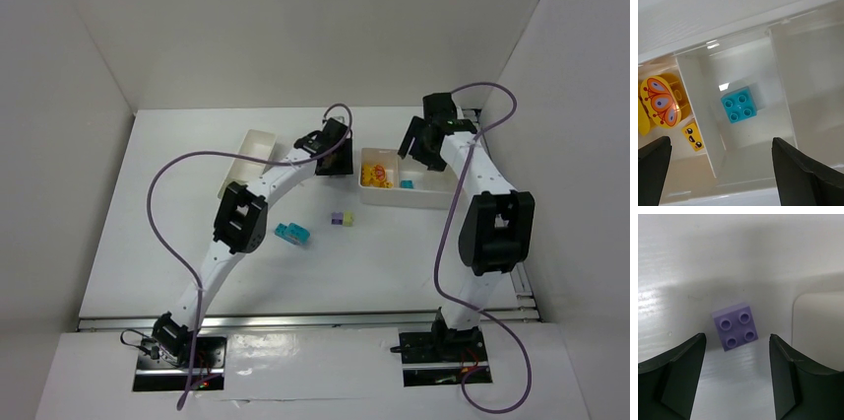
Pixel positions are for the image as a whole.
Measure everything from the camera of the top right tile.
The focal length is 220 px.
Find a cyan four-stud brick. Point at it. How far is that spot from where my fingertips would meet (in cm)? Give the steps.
Where the fingertips would meet: pixel (720, 142), depth: about 14.9 cm
Cyan four-stud brick: pixel (739, 105), depth: about 24.4 cm
Ahead = object depth - fingertip depth = 24.4 - 14.9 = 9.5 cm
Right of the fingertips: about 1.8 cm
Down from the fingertips: about -2.9 cm
Total distance = sqrt(ahead^2 + right^2 + down^2) = sqrt(9.5^2 + 1.8^2 + (-2.9)^2) = 10.1 cm
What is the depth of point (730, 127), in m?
0.276
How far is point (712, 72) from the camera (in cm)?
26.0
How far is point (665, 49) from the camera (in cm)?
17.0
